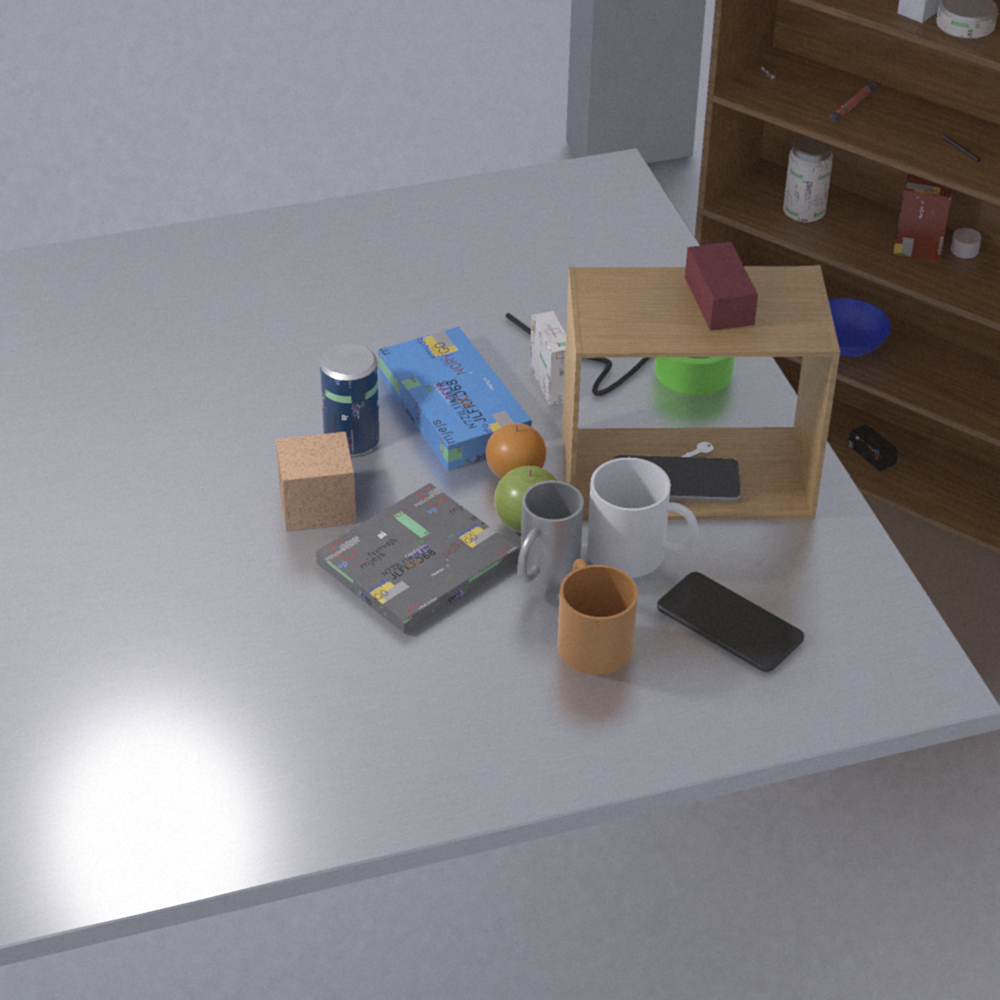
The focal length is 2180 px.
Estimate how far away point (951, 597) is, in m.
3.562
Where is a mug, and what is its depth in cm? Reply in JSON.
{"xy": [632, 517], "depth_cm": 235.6}
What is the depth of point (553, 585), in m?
2.400
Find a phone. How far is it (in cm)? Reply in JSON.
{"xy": [731, 621], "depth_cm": 235.6}
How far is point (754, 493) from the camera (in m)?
2.515
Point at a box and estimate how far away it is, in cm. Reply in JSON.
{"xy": [449, 394], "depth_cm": 259.0}
